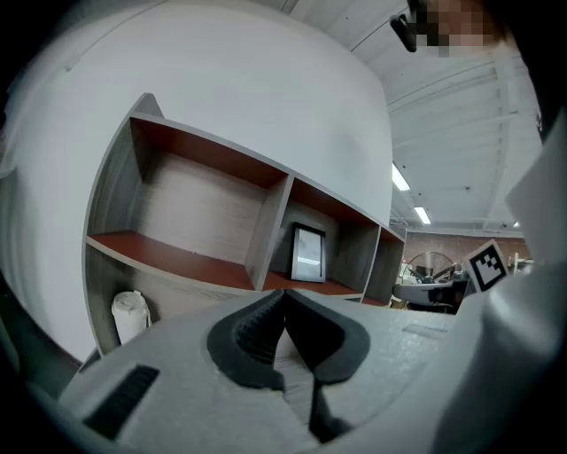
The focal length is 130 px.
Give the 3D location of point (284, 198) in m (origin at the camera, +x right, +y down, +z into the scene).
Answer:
(0.001, -0.045, 0.216)

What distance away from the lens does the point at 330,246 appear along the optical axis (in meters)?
0.434

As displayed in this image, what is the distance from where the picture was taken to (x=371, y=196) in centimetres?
52.9

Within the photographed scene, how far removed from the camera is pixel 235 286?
0.193m

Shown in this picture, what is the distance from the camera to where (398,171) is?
4.797ft

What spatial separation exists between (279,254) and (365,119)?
80.1 cm

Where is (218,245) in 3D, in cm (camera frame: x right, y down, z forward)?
(-15.4, 4.6, 29.2)

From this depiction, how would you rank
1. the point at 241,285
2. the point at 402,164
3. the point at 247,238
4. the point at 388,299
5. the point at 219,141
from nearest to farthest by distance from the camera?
the point at 219,141 < the point at 241,285 < the point at 247,238 < the point at 388,299 < the point at 402,164

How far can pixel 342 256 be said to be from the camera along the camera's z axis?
1.414 ft

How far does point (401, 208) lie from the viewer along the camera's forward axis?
310.9 cm

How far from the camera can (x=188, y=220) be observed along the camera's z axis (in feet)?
0.868

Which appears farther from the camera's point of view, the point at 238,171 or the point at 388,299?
the point at 388,299

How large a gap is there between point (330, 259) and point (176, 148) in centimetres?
51.6

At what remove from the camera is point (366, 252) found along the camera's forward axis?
356 millimetres

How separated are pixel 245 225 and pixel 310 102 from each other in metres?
0.499

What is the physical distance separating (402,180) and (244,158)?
237.6 cm

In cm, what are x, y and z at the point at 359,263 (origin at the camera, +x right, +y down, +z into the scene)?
(22.5, 11.6, 36.4)

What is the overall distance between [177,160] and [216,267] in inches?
10.23

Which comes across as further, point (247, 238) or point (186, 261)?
point (247, 238)

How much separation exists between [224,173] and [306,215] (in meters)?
0.247

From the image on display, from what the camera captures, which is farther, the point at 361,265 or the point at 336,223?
the point at 336,223

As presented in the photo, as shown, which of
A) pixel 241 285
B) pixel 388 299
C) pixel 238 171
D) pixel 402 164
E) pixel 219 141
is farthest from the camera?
pixel 402 164

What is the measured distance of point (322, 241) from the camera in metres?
0.392
